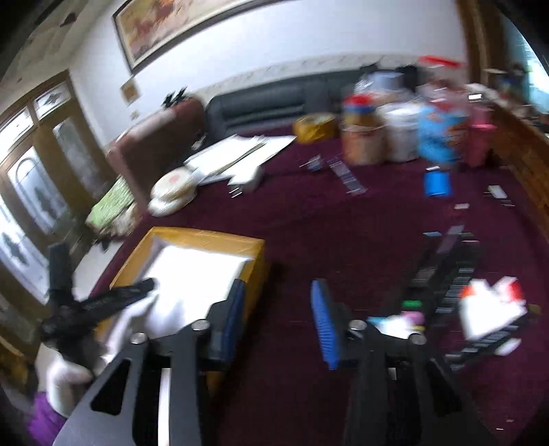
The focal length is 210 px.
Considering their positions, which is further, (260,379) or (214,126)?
(214,126)

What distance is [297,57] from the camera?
45.37 inches

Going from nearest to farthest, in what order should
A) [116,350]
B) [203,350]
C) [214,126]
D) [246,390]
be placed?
[203,350], [246,390], [116,350], [214,126]

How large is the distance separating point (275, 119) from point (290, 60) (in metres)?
0.532

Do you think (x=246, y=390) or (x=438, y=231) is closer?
(x=246, y=390)

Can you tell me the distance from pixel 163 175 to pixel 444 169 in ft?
5.004

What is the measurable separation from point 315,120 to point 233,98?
1178 millimetres

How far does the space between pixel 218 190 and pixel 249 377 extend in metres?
0.369

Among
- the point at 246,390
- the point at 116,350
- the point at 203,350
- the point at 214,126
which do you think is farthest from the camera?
the point at 214,126

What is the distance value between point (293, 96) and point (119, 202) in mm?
1625

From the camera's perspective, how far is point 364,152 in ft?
1.158

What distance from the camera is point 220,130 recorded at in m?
1.447

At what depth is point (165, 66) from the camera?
51.73 inches

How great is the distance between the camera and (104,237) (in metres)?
1.816

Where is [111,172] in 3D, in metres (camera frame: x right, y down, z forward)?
(-2.420, -0.880, 2.309)

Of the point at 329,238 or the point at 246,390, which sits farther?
the point at 329,238

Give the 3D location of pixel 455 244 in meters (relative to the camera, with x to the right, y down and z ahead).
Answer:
(0.226, 0.015, 0.194)

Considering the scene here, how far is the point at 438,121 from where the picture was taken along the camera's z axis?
247 mm

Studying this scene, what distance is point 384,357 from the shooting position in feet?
0.187

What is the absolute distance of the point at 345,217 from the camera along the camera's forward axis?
0.296 m

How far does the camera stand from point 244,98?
4.265 feet

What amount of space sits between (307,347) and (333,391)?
0.178 ft

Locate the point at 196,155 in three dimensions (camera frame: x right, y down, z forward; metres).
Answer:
(-0.241, -0.232, 0.577)
